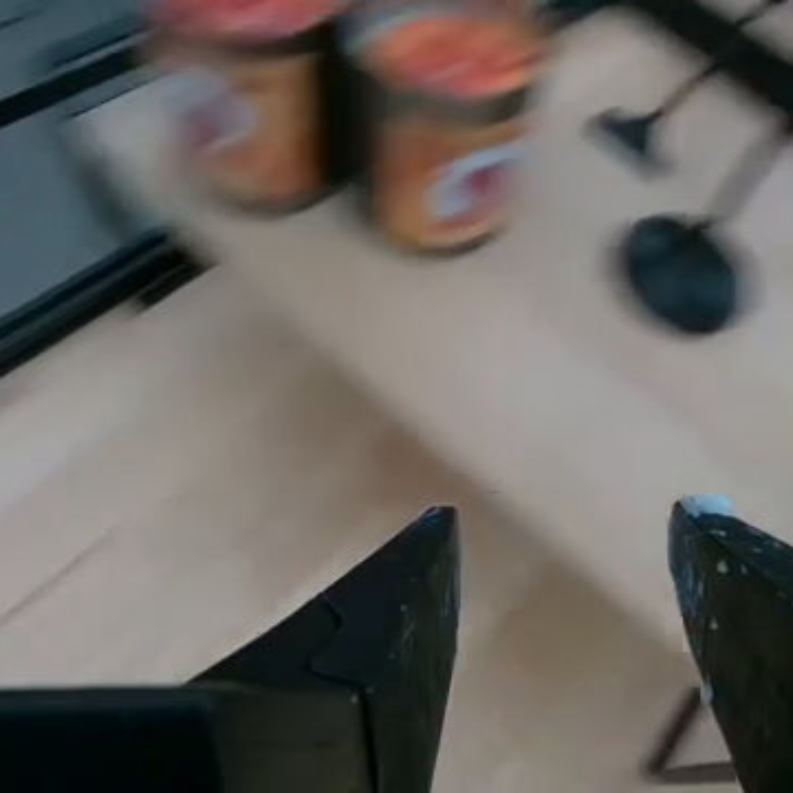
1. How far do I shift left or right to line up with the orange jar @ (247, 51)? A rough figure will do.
left: 0.10 metres
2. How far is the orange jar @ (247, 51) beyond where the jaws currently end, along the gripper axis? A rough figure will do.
0.17 metres
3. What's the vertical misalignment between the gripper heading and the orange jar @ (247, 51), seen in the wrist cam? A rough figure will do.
up: 0.09 metres
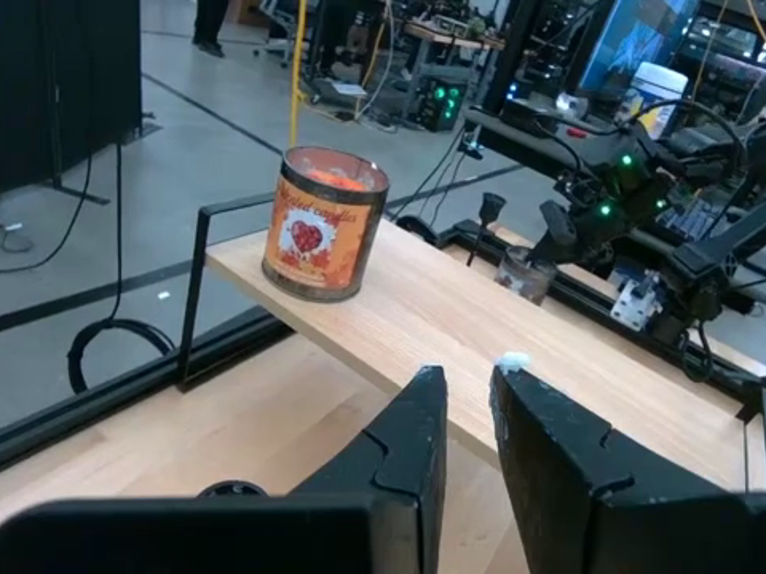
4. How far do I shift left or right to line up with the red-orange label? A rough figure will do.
left: 0.08 metres
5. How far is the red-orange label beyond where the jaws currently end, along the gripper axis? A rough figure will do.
0.24 metres
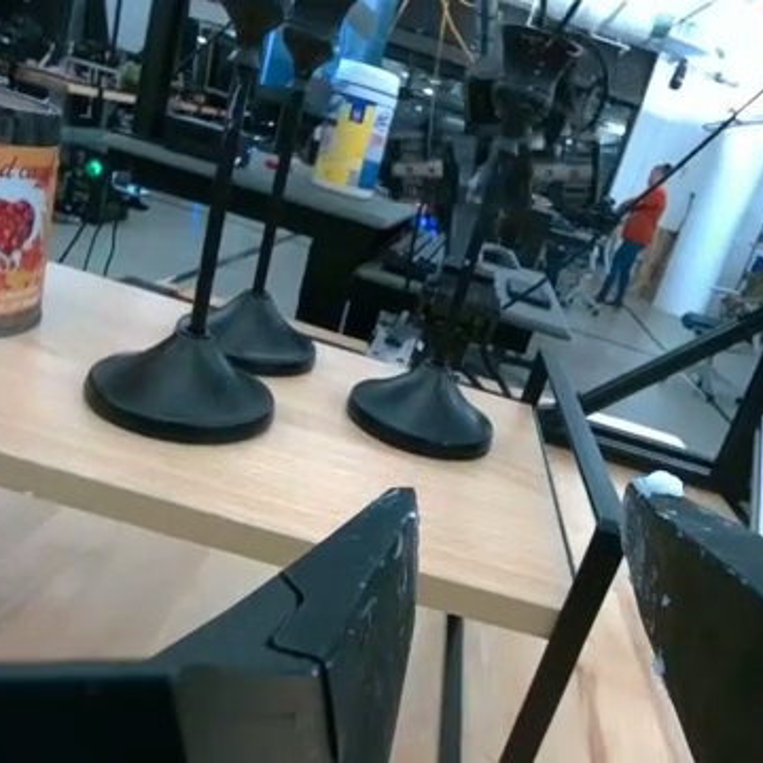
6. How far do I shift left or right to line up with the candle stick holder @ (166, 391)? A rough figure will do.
left: 0.11 metres
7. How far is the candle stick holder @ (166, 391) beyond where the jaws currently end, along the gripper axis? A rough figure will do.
0.14 metres
